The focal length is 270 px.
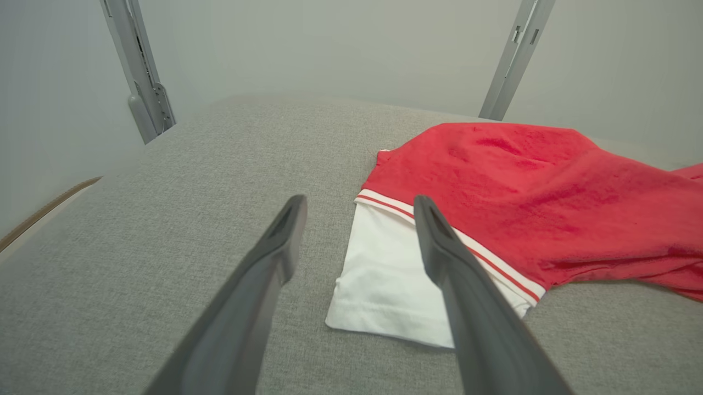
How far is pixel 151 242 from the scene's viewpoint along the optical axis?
0.207 m

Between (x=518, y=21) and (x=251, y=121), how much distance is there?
678mm

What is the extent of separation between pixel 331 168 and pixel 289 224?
0.210 metres

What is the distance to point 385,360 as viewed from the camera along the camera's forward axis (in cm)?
16.6

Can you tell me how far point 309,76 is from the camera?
0.761 m

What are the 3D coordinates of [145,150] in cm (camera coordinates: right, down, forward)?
(-25.0, -4.7, 32.1)

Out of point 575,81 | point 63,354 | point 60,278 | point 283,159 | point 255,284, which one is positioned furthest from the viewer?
point 575,81

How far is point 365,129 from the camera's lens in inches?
14.75

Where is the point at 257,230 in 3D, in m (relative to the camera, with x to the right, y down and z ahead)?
(-0.078, 0.035, 0.222)

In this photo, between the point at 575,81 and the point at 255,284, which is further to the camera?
the point at 575,81

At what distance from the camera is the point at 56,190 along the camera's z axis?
49.5 centimetres

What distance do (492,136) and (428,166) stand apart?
3.47 inches

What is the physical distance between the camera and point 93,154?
57.6 cm

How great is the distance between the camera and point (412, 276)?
0.622ft

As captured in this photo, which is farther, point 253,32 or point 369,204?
point 253,32

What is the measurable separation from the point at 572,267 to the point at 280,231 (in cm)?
23.2

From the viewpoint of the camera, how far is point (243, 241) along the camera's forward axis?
0.701 ft

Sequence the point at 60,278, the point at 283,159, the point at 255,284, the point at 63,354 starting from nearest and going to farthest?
the point at 255,284 < the point at 63,354 < the point at 60,278 < the point at 283,159

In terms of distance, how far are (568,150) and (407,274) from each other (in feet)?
0.819

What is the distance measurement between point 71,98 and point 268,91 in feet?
1.448

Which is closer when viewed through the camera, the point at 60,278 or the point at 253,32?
the point at 60,278

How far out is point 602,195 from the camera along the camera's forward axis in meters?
0.236

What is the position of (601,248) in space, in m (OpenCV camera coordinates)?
(0.197, 0.047, 0.203)
